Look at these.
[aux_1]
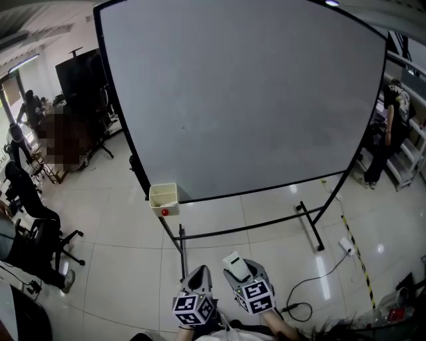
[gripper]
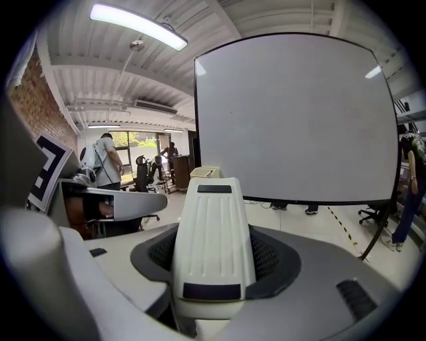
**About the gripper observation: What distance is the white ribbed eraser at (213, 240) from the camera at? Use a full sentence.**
Measured from the camera, the white ribbed eraser at (213, 240) is 6.5 cm away.

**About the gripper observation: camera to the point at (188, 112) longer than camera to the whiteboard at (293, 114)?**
Yes.

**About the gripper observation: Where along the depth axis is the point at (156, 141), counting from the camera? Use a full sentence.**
The point at (156, 141) sits 436.9 cm from the camera.

